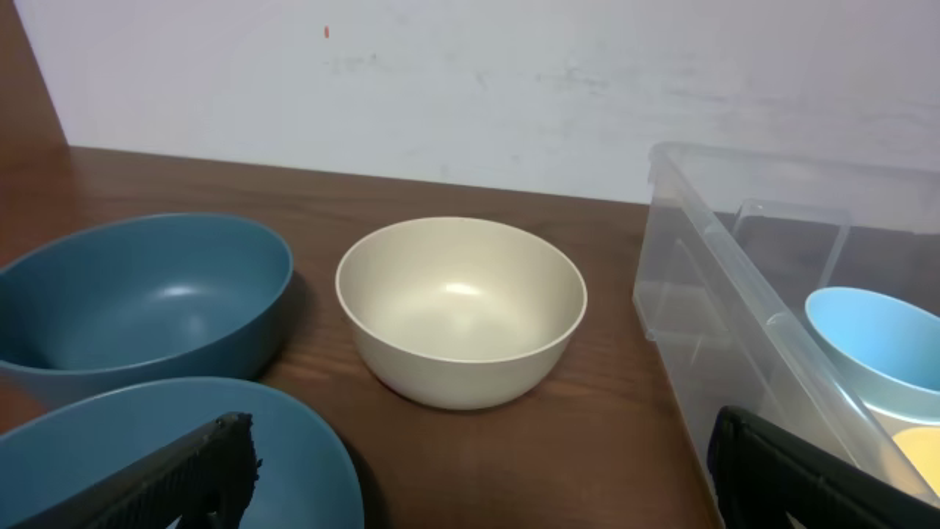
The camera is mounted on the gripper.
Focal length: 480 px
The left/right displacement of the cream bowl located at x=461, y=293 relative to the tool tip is 9 millimetres to the left.
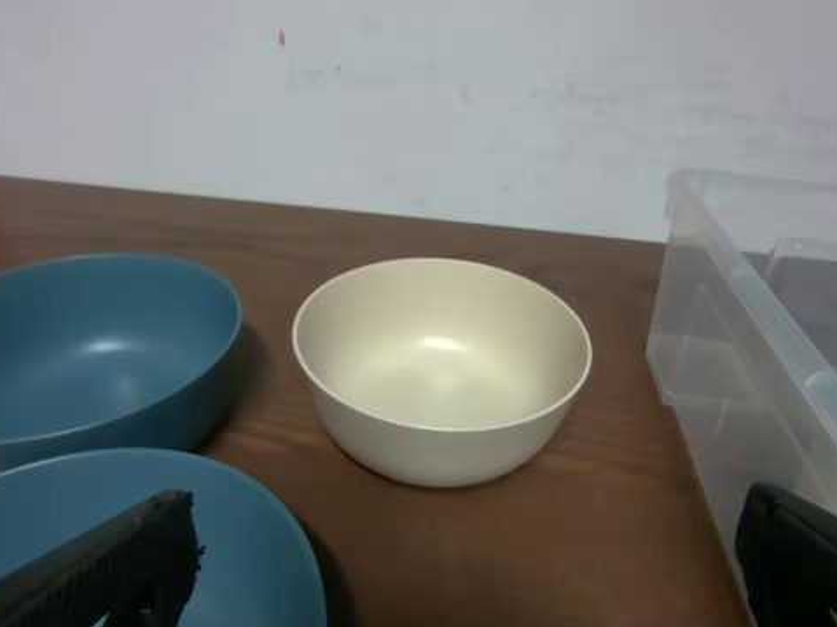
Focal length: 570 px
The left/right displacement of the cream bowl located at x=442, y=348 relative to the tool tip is 9 millimetres to the left.
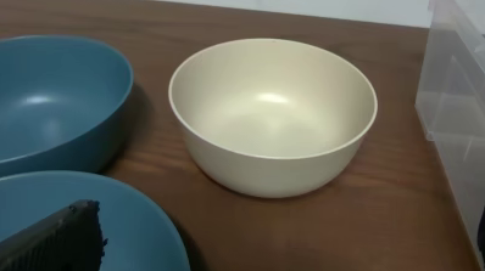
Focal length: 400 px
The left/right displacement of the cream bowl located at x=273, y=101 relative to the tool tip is 9 millimetres to the left.
